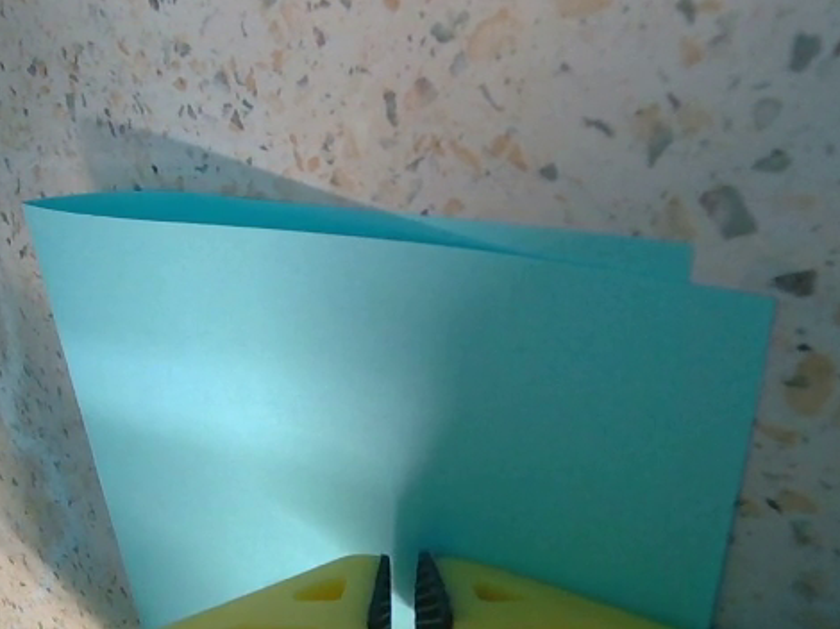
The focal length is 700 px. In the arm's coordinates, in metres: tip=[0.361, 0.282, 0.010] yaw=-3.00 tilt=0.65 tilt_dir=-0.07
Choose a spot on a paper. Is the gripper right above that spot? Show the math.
Paper: pixel (415, 411)
Where the gripper would land: (412, 586)
Offset right in the image: about 0.002 m
Offset up in the image: about 0.027 m
Image right, in the arm's axes = (cos(yaw), sin(yaw)) = (cos(-3.00), sin(-3.00)) = (-0.990, -0.141)
Image up, in the arm's axes = (-sin(yaw), cos(yaw)) = (0.141, -0.990)
Move = offset right * image right + offset up * image up = 0.002 * (-0.990, -0.141) + 0.027 * (0.141, -0.990) = (0.002, -0.027) m
New position = tip + move = (0.361, 0.282) + (0.002, -0.027) = (0.363, 0.255) m
Length of the move = sqrt(0.002^2 + (-0.027)^2) = 0.027 m
Lined up (within 0.02 m)? 0.027 >= 0.02, so no
